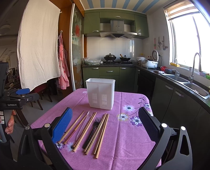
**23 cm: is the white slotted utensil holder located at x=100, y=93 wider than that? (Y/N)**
N

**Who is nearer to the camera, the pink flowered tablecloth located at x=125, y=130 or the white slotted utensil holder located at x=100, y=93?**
The pink flowered tablecloth

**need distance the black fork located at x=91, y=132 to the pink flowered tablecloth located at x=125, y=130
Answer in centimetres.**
Around 14.1 cm

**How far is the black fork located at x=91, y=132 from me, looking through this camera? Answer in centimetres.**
Around 28.7 cm

